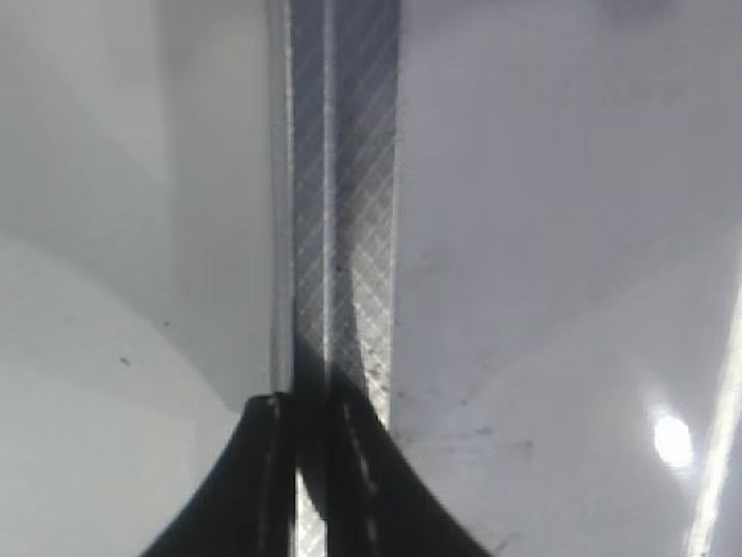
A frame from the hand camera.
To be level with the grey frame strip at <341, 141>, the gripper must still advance 0.008 m.
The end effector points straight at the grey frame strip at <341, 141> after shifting 0.004 m to the right and 0.052 m up.
